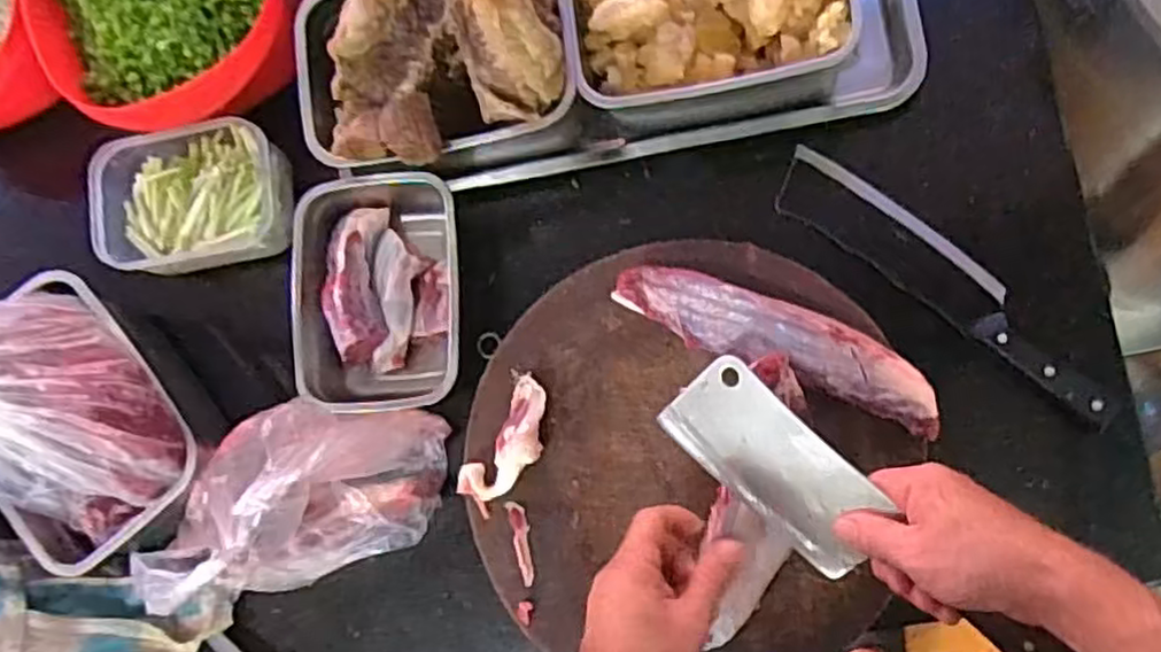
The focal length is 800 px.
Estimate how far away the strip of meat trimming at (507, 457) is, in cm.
59.2
